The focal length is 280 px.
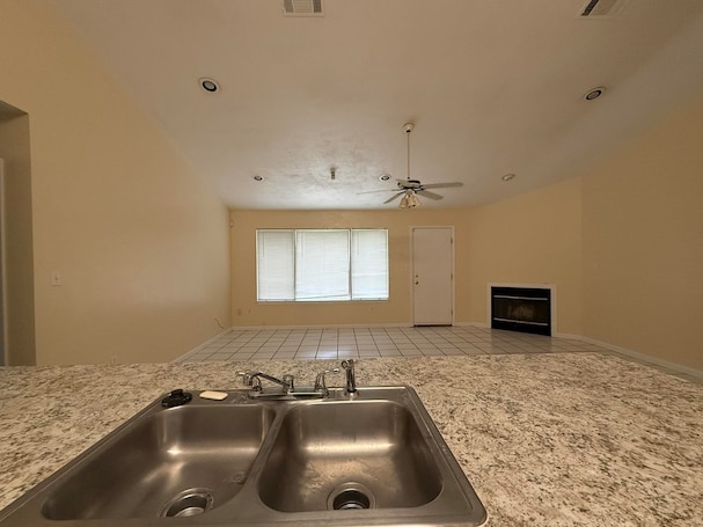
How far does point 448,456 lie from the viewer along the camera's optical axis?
0.59 meters

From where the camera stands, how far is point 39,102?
2045 millimetres

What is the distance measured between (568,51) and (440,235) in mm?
3680

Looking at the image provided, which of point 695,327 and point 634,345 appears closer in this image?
point 695,327

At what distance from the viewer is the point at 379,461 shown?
2.83 ft

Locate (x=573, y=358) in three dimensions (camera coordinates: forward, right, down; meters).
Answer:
(1.21, 0.97, 0.42)

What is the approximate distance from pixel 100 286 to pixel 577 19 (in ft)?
14.6

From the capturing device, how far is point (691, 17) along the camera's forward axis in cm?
220

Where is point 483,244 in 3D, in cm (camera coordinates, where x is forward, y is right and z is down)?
(570, 269, -37)

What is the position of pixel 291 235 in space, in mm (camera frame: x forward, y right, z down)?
(5823, -1255, -571)

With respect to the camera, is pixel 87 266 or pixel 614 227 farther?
pixel 614 227

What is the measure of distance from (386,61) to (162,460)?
301cm

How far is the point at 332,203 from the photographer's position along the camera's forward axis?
5407 mm

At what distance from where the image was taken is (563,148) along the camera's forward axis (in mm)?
3735

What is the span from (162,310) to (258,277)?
2.57 meters

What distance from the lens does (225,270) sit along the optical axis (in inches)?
213

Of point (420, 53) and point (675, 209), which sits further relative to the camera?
point (675, 209)

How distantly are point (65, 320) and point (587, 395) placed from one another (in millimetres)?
3232

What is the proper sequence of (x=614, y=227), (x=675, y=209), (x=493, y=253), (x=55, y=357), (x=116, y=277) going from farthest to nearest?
(x=493, y=253)
(x=614, y=227)
(x=675, y=209)
(x=116, y=277)
(x=55, y=357)

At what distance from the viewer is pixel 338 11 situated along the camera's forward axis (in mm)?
2112

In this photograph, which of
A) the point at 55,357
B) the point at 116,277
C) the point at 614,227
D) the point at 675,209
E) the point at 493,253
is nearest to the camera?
the point at 55,357

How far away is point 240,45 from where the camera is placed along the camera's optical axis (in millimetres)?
2344

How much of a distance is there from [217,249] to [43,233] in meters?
2.96
